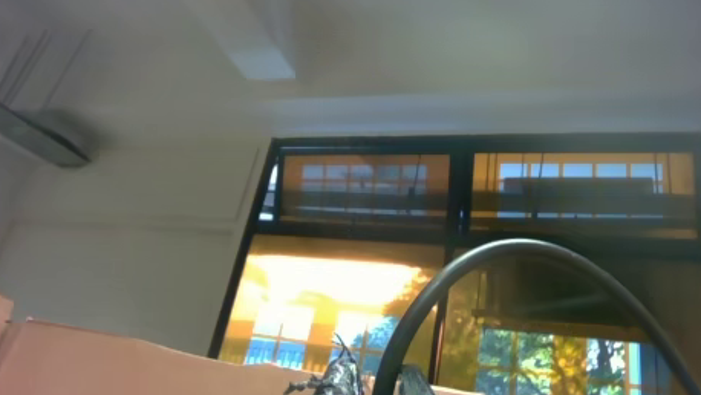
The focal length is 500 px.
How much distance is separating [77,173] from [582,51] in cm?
371.2

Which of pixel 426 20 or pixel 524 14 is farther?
pixel 426 20

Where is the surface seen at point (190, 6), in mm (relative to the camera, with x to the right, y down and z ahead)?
(-866, -1041, 2792)

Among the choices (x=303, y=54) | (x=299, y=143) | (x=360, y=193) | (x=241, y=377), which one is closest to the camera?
(x=241, y=377)

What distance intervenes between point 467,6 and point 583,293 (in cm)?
152.1

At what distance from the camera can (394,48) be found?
2647mm

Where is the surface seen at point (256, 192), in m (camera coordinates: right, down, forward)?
(-0.616, -0.034, 3.367)

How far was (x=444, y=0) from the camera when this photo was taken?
7.664ft

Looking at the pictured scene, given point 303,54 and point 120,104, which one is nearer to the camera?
point 303,54

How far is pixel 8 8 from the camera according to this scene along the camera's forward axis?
3491 mm

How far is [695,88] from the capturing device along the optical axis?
225.1cm

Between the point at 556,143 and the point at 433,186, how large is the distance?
74.7 centimetres

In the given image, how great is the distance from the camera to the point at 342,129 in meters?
3.278

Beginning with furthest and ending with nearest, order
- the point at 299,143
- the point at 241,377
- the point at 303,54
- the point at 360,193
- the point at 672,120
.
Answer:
the point at 299,143 → the point at 360,193 → the point at 303,54 → the point at 672,120 → the point at 241,377

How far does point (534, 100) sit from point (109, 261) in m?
2.959

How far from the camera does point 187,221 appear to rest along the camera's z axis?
3.455 meters

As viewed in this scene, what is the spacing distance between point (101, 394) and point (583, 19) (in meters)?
2.294

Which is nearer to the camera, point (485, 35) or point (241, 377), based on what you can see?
point (241, 377)

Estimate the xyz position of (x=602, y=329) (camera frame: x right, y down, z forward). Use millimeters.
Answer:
(1227, 645, 2312)

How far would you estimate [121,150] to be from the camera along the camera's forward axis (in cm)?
399.7

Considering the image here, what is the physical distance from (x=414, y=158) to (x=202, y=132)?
157.3 centimetres

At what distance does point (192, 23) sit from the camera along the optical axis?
3.126 metres

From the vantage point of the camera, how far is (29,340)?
92.1 cm
